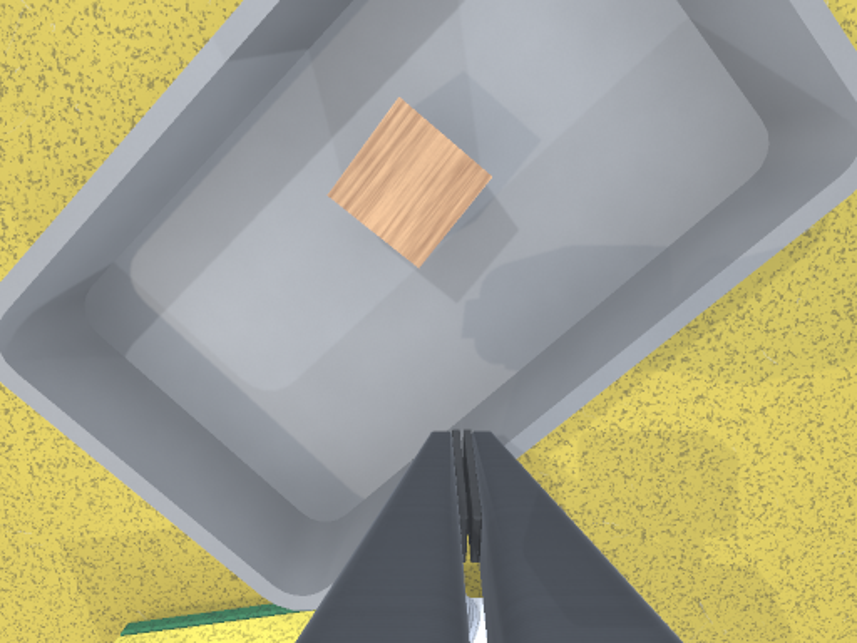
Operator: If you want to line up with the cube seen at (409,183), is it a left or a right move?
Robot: Left, I think.
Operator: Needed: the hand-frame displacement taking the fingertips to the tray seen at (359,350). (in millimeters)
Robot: About 35 millimetres to the left, 7 millimetres up and 48 millimetres forward.
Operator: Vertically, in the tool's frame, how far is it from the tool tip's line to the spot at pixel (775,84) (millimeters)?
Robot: It's 95 millimetres up.
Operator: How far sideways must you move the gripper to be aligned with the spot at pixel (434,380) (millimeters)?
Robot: Around 7 millimetres to the left.
